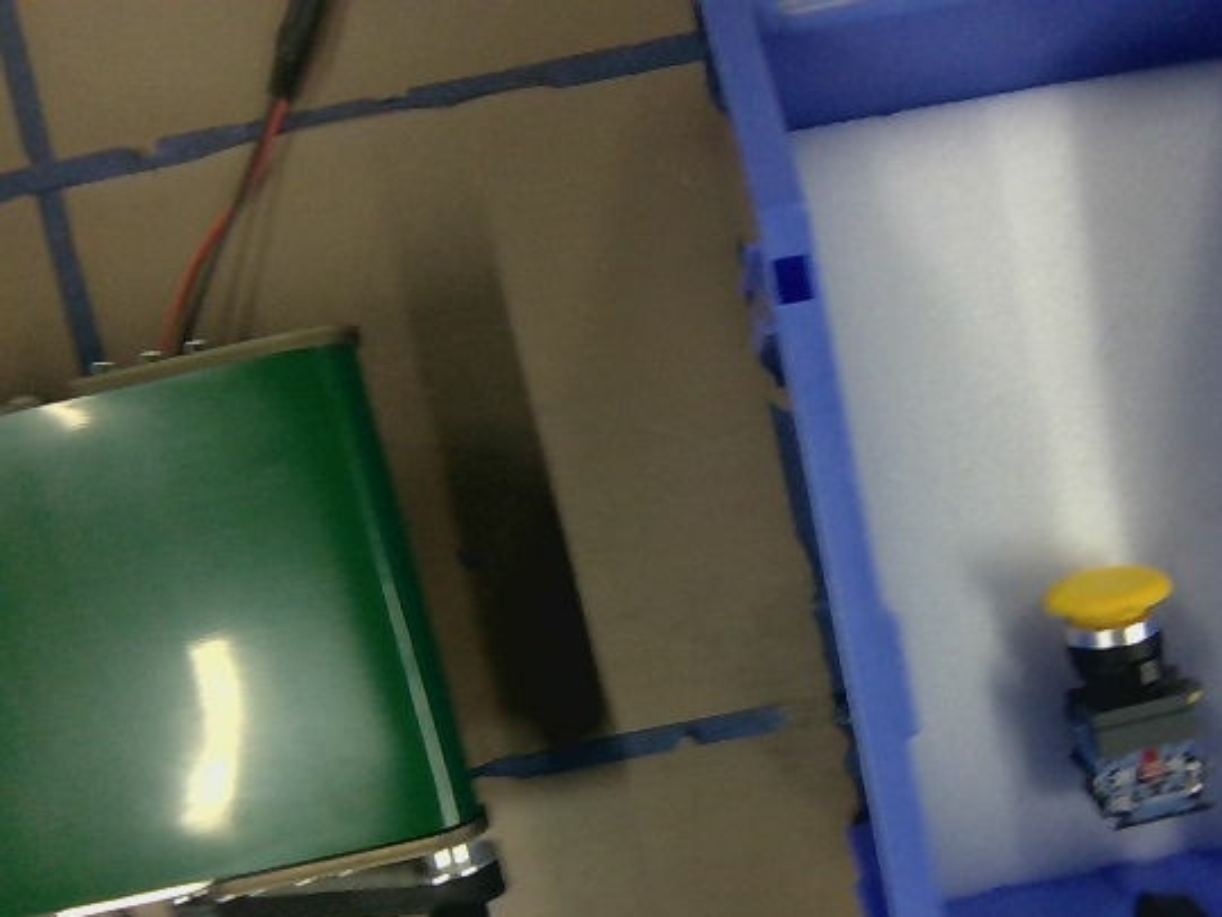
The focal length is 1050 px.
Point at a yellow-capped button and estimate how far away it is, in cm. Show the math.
Position in the image: (1103, 598)
Edges: (1044, 597), (1166, 597)
Apparent span = 1166 - 1044 = 122 px
Physical span ≈ 3.7 cm
Distance from the camera = focal length · physical span / apparent span = 1050 · 3.7 / 122 = 31.8 cm
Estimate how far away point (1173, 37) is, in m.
0.324
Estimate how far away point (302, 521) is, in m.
0.311
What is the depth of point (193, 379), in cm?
30.4
